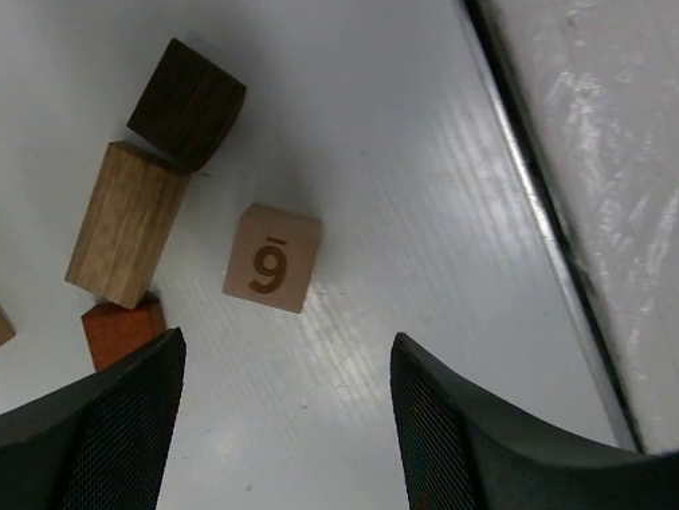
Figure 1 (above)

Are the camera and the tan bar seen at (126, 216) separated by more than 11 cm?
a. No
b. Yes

b

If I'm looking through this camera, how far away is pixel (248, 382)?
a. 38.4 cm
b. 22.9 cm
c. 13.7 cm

b

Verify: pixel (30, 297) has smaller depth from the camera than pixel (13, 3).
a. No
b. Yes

a

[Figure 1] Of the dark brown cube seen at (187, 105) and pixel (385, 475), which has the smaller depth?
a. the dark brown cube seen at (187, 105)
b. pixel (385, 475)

a

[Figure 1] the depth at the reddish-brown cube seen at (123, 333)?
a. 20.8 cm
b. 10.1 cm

a

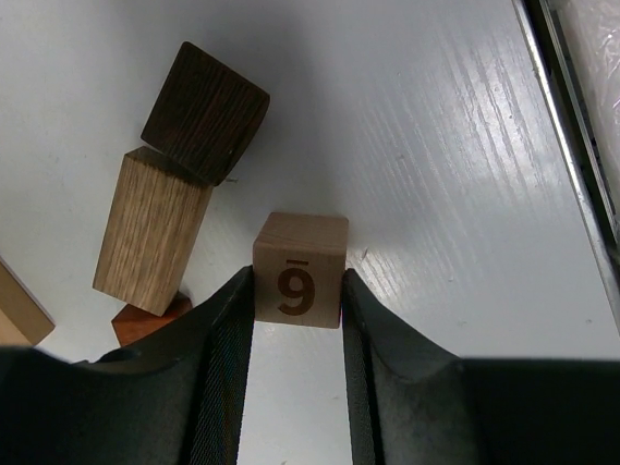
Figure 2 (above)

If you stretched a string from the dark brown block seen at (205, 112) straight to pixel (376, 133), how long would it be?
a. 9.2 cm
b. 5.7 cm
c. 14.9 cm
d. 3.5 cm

b

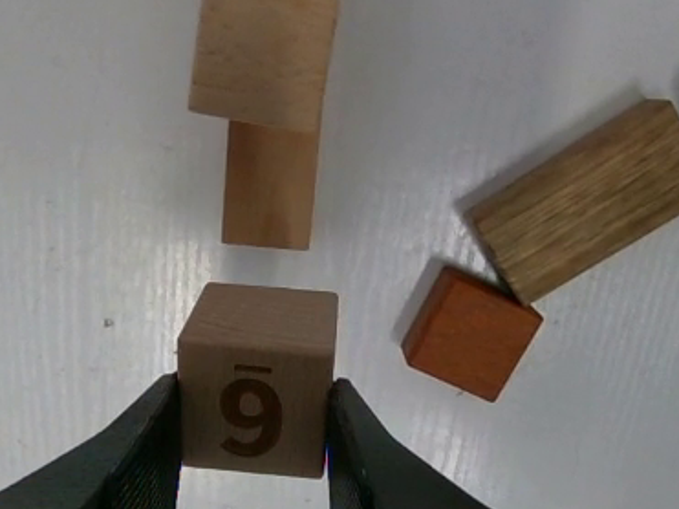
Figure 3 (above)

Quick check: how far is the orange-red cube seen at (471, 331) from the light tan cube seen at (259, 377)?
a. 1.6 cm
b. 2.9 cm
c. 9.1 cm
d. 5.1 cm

c

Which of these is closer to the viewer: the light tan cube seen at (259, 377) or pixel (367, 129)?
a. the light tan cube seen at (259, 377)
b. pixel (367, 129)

a

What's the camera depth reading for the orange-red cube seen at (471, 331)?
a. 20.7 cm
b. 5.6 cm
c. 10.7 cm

a

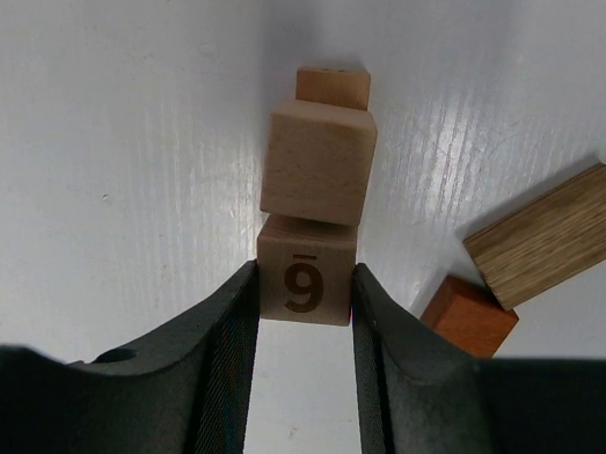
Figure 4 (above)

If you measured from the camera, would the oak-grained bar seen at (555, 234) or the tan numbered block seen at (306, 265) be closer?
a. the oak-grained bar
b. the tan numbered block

b

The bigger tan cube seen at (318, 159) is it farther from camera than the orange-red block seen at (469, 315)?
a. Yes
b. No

b

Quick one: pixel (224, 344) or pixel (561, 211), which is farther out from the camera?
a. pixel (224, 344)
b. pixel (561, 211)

b

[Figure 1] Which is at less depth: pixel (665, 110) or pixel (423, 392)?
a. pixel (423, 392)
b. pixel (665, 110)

a

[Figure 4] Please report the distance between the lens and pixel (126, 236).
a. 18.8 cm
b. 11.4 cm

a

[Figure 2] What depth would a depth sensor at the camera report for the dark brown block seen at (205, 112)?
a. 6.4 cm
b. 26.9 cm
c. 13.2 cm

c

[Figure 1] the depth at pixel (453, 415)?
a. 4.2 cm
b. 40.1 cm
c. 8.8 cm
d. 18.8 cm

c

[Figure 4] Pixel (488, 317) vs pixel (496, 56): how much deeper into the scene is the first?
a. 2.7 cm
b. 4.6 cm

a

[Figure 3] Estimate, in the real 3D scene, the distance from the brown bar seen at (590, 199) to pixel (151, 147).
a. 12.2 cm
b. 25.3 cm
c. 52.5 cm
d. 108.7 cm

a

